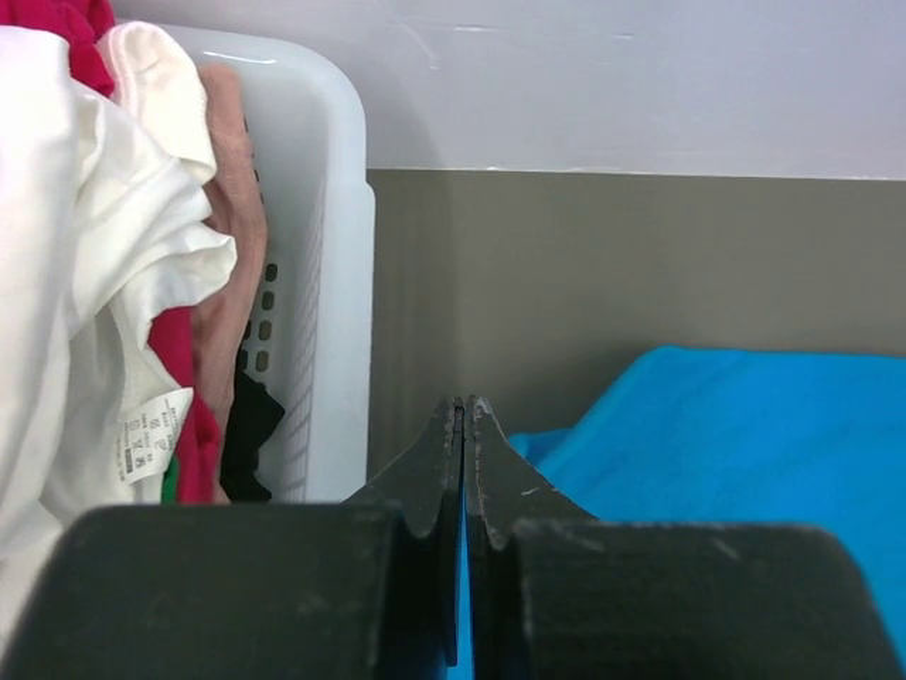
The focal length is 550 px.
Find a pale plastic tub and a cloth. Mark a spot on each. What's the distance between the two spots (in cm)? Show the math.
Pale plastic tub: pixel (309, 357), depth ≈ 19.0 cm
Cloth: pixel (237, 208), depth ≈ 22.6 cm
Gap in the image plane ≈ 7.2 cm
Depth gap = 22.6 - 19.0 = 3.6 cm
Distance = sqrt(gap in the image plane^2 + depth gap^2) = sqrt(7.2^2 + 3.6^2) = 8.0 cm
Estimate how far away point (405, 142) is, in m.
0.30
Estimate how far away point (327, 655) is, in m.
0.03
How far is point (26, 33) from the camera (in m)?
0.14
